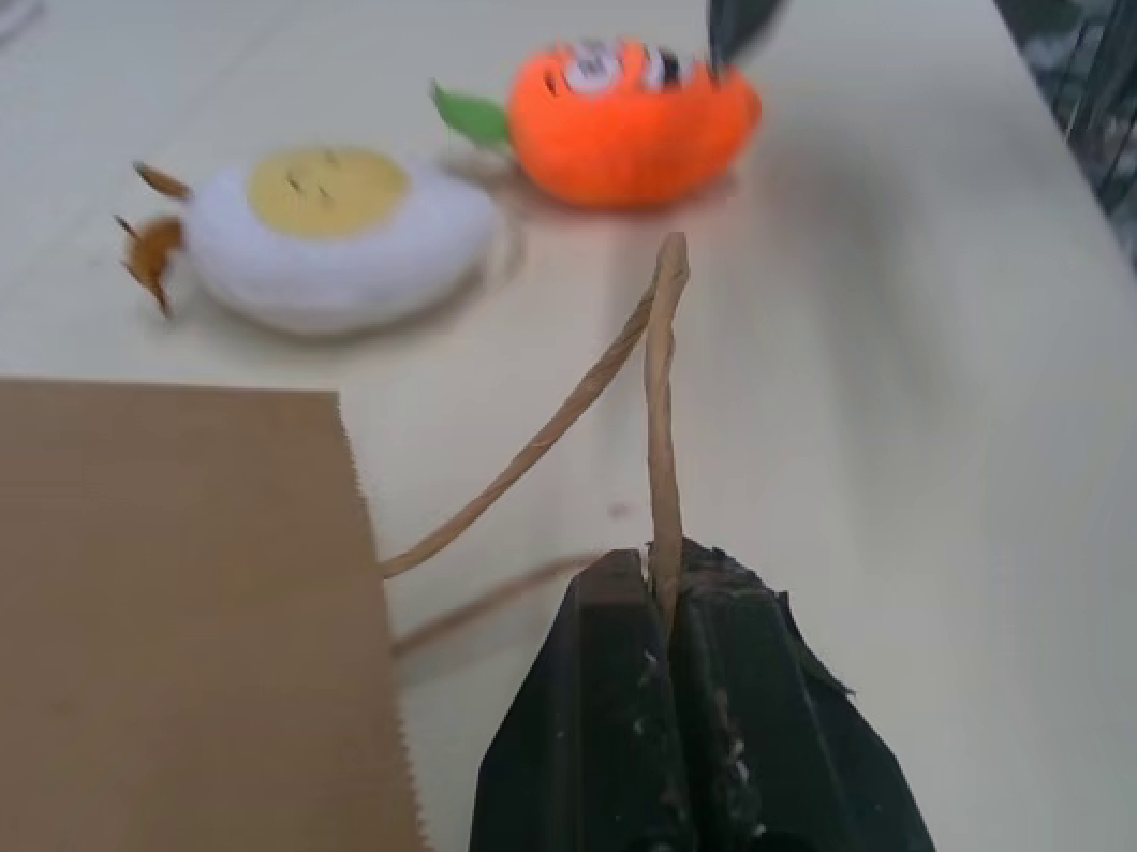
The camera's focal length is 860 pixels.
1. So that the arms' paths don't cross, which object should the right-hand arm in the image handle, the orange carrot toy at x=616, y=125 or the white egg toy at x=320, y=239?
the orange carrot toy
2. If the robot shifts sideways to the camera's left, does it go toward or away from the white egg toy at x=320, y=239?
toward
